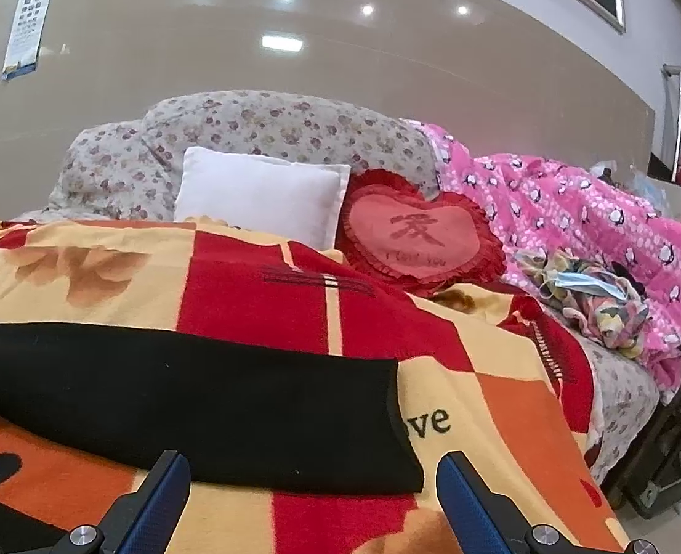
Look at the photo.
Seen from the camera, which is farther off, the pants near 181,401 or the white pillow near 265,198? the white pillow
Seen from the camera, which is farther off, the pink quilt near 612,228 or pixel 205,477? the pink quilt near 612,228
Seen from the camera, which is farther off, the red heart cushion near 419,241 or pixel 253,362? the red heart cushion near 419,241
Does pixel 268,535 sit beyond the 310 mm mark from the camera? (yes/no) No
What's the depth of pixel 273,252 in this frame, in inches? 21.0 in, roughly.
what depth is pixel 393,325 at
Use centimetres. It's about 33.5 cm away.
